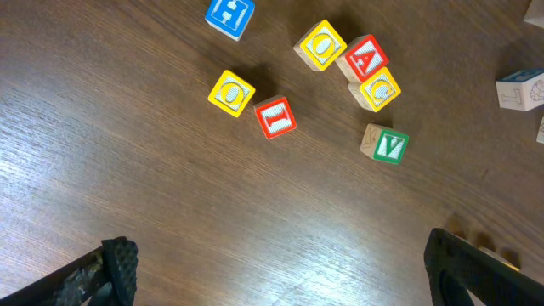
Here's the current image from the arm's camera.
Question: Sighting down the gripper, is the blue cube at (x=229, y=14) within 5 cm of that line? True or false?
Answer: False

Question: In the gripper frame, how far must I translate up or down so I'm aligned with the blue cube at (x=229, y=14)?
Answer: 7.6 cm up

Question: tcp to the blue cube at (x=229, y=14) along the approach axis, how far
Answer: Approx. 17.3 cm

